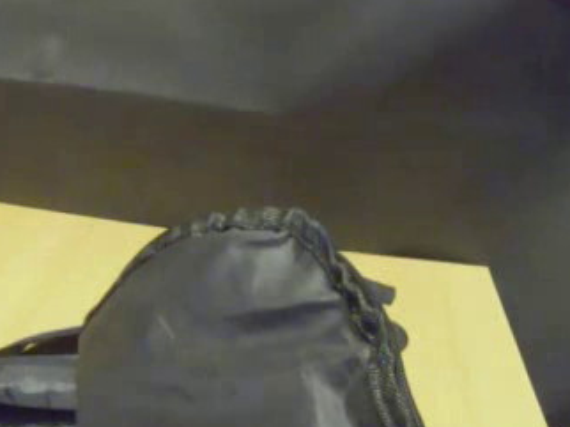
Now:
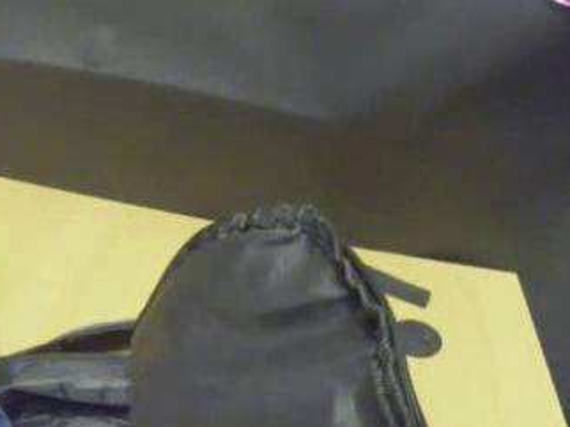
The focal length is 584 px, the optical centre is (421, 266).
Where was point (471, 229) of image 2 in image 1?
[433, 220]
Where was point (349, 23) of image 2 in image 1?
[290, 14]
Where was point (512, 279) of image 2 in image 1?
[482, 271]
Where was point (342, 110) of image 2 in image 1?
[290, 104]
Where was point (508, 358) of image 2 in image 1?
[479, 354]
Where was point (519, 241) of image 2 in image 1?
[485, 231]
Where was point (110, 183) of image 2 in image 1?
[69, 194]
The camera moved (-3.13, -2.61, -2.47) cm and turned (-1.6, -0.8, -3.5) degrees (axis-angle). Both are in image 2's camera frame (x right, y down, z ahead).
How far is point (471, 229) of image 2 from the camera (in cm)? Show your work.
In image 1: (433, 220)
Lens distortion: too large to triangulate
Depth by eye: about 69.1 cm
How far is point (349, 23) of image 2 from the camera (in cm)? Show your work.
In image 1: (290, 14)
Lens distortion: too large to triangulate
Depth by eye: about 51.2 cm
